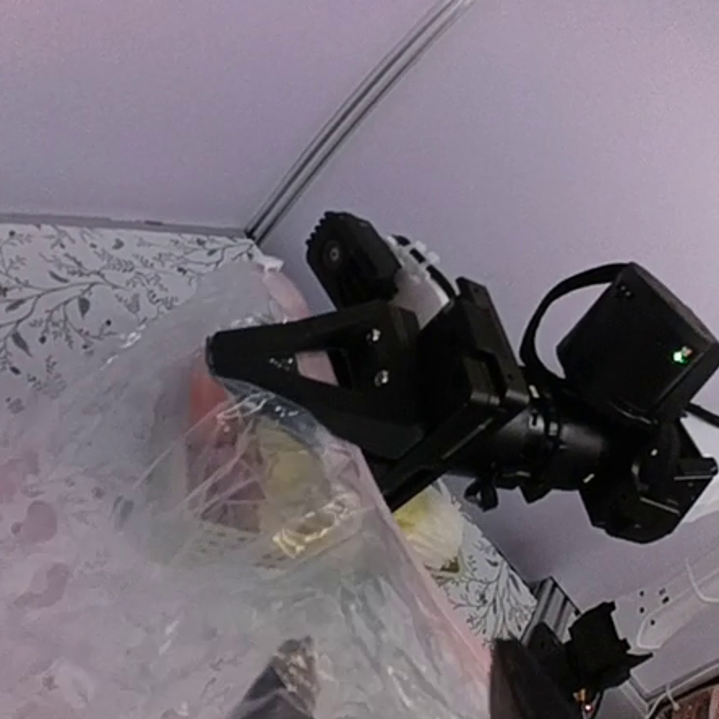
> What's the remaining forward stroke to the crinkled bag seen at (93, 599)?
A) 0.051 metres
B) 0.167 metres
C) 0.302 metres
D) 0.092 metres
B)
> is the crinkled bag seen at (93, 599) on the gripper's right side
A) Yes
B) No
B)
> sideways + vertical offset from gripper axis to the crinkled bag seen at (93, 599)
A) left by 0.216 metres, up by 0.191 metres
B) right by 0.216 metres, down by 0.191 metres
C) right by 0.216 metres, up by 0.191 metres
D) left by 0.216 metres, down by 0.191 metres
D)
